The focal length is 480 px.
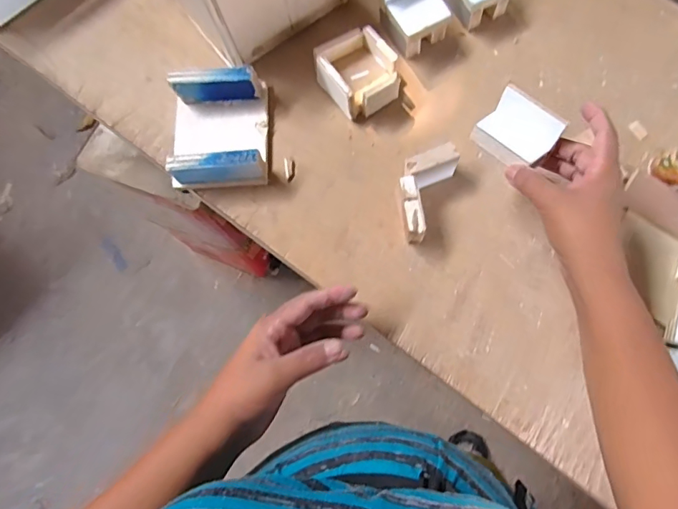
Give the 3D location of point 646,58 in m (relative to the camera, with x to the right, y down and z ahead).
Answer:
(0.353, -0.224, 0.495)

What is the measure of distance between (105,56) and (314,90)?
0.810ft

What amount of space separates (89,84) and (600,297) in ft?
1.869

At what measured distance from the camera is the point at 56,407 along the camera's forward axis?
4.085ft

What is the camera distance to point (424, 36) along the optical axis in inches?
19.77

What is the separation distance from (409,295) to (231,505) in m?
0.249

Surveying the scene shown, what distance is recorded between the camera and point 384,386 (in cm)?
119.9

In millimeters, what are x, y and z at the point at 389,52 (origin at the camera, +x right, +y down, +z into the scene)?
(55, -214, 487)

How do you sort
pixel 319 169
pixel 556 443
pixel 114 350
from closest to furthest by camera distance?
pixel 556 443
pixel 319 169
pixel 114 350

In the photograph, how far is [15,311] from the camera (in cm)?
139.4

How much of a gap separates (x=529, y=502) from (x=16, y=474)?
3.932 feet

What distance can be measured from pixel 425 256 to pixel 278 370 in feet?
0.612

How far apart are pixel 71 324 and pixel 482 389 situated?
1.162 metres

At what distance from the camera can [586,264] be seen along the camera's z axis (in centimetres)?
34.0

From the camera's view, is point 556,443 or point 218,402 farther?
point 556,443

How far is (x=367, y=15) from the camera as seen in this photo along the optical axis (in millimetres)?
551

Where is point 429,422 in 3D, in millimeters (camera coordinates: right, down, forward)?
(227, 404, 1174)

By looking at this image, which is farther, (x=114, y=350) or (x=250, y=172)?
(x=114, y=350)

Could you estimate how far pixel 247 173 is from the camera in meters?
0.479

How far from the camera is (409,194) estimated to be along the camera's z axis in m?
0.448

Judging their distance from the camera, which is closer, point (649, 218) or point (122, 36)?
point (649, 218)

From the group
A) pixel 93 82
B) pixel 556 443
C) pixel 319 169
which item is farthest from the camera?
pixel 93 82

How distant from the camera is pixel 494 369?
44.4cm
